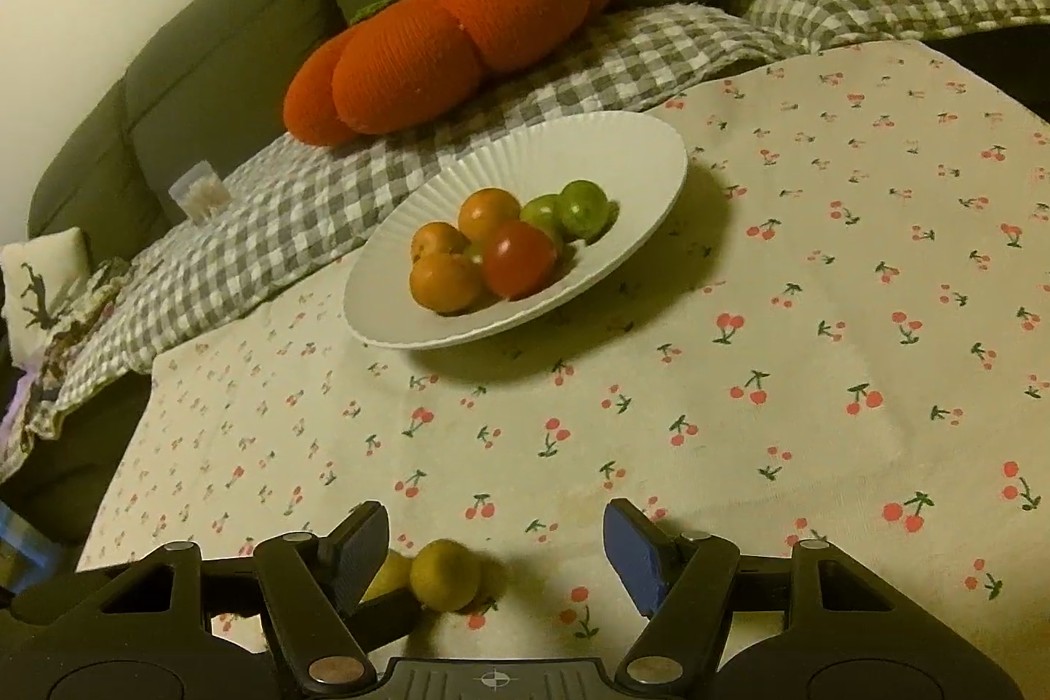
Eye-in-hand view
Would someone be mistaken to describe the yellow fruit located at x=445, y=572 as bigger than the big orange pumpkin cushion located at x=502, y=10? Yes.
Which would be less likely to stick out past the edges of a small coaster if placed on it, the big orange pumpkin cushion located at x=502, y=10 or the yellow fruit located at x=445, y=572? The yellow fruit.
